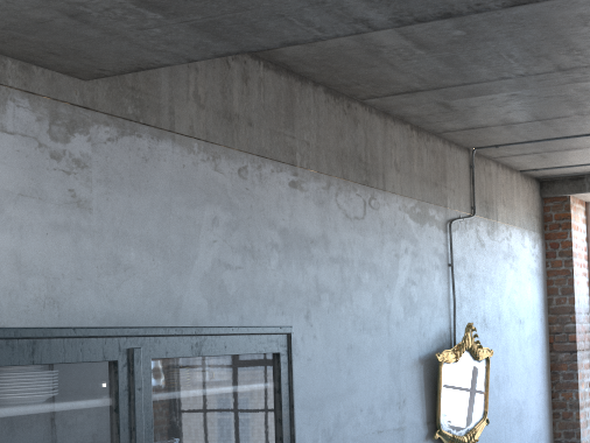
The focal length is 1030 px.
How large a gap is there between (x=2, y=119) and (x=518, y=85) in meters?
3.76

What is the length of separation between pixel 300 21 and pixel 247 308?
2216 mm

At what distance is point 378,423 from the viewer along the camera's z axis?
23.4ft

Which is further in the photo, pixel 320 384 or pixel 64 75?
pixel 320 384

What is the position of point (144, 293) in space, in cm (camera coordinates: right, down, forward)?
(-72, 35, 504)

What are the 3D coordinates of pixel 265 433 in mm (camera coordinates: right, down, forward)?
(-140, 986, 4800)

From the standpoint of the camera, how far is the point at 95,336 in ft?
12.5

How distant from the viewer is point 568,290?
10.9 m

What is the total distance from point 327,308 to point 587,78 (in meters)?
2.30

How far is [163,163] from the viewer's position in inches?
208

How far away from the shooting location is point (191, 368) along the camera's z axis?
4.36 meters

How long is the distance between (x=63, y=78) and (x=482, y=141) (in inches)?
194

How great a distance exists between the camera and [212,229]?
5592 mm

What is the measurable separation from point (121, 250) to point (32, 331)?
1406 millimetres

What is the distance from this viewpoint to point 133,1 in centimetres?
377

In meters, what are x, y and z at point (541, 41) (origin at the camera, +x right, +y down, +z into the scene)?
(1.42, -1.04, 5.94)

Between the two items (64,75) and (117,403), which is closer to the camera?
(117,403)

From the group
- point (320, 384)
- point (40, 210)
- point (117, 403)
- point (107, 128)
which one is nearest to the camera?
point (117, 403)

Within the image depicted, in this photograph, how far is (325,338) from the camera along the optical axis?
657 cm

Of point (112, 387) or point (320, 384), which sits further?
point (320, 384)

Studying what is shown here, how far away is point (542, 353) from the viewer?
10691mm

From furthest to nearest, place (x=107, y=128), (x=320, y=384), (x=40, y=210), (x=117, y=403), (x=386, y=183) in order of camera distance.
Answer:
(x=386, y=183) > (x=320, y=384) > (x=107, y=128) > (x=40, y=210) > (x=117, y=403)

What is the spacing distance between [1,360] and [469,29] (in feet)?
10.9
